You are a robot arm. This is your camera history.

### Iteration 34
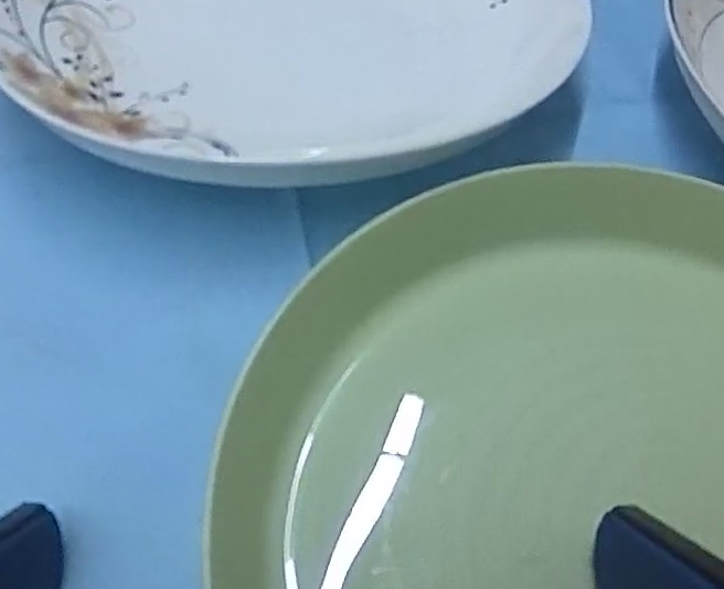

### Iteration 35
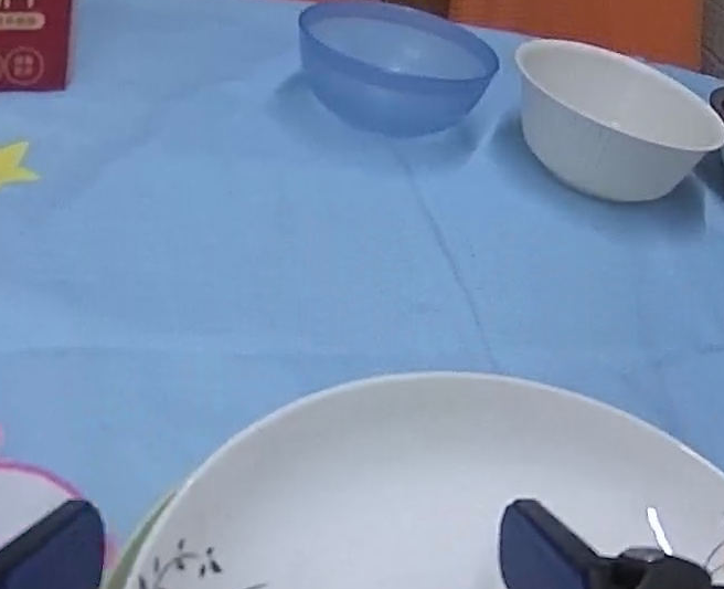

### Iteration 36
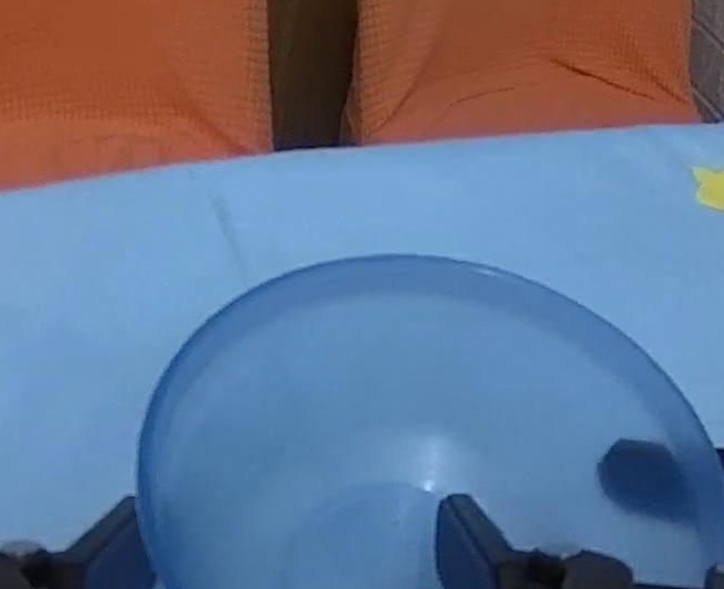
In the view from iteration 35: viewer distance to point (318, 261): 307 millimetres.
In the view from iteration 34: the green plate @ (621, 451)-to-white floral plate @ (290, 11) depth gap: 89 millimetres.
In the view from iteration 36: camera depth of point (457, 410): 161 millimetres.
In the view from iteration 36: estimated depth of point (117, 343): 210 millimetres.
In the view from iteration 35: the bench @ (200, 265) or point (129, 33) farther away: Point (129, 33).
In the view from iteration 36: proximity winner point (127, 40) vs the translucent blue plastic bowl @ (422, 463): The translucent blue plastic bowl @ (422, 463).
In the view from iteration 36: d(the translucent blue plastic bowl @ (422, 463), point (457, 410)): 13 millimetres.
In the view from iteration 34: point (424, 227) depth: 182 millimetres.
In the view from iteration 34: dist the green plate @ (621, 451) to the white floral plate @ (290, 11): 172 millimetres.
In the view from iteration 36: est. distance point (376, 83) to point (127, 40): 223 millimetres.
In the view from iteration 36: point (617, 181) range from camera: 297 millimetres.
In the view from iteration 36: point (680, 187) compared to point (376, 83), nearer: Point (680, 187).
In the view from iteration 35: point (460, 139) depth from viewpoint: 412 millimetres.
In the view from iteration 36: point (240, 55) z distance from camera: 613 millimetres.
